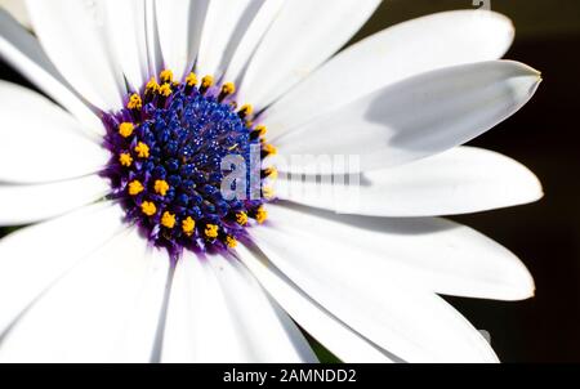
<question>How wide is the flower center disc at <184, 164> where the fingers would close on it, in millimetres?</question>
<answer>Approx. 15mm</answer>
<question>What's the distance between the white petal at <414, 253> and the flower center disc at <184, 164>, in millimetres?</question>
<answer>Approx. 19mm</answer>
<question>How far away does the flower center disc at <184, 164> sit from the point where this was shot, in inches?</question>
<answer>Approx. 3.9in</answer>
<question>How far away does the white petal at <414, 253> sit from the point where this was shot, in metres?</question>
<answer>Approx. 0.099m</answer>
